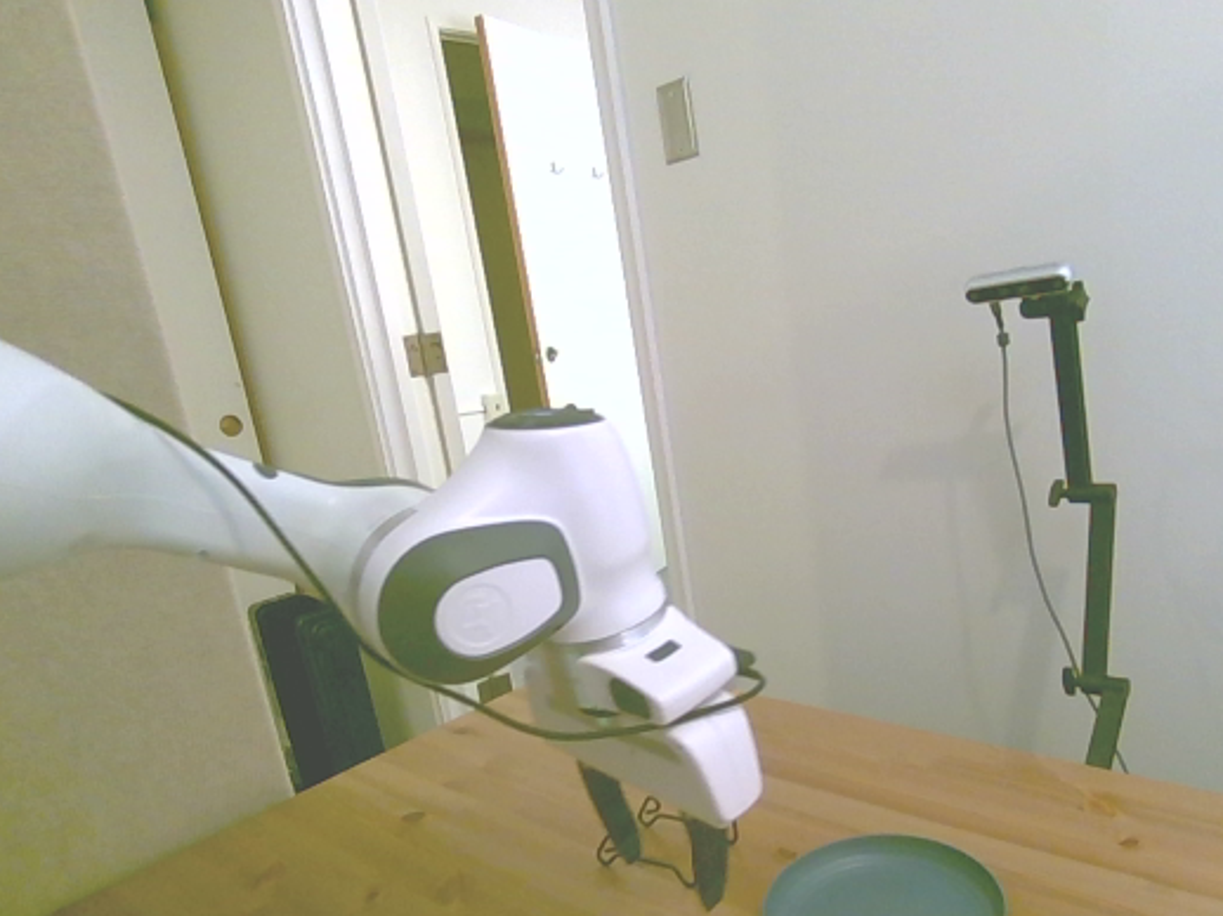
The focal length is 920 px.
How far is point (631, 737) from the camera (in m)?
0.598
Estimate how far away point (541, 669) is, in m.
0.647
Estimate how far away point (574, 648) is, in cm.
55.6
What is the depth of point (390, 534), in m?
0.504
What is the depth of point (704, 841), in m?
0.608
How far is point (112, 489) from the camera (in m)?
0.413
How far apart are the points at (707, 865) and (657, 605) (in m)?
0.186
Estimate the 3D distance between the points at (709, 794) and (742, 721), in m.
0.048
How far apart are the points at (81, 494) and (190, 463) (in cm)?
10.6
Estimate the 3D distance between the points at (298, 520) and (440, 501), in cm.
10.0
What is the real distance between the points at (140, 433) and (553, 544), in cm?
20.6
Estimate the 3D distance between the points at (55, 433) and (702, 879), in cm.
44.9
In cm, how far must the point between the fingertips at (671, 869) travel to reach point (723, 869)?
5.4
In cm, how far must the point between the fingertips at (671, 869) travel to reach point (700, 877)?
5.4
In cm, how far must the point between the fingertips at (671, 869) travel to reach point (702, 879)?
5.6
